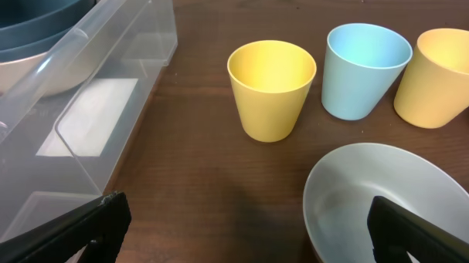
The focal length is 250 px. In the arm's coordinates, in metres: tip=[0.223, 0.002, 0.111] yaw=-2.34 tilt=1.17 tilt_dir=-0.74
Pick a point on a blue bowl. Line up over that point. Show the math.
Blue bowl: at (26, 4)
Spot straight below the gripper: below the picture
Gap right in the picture ≈ -0.285 m
Gap up in the picture ≈ 0.289 m
Picture right, in the arm's axes = (cos(yaw), sin(yaw)) = (cos(-2.34), sin(-2.34)) = (-0.696, -0.718)
Picture up, in the arm's axes = (-sin(yaw), cos(yaw)) = (0.718, -0.696)
Move = gap right × picture right + gap up × picture up = -0.285 × (-0.696, -0.718) + 0.289 × (0.718, -0.696) = (0.406, 0.003) m
Goal = tip + move = (0.223, 0.002) + (0.406, 0.003) = (0.629, 0.005) m
Distance to move = √(0.406² + 0.003²) = 0.406 m
Already lined up (within 0.02 m)? 0.406 ≥ 0.02, so no
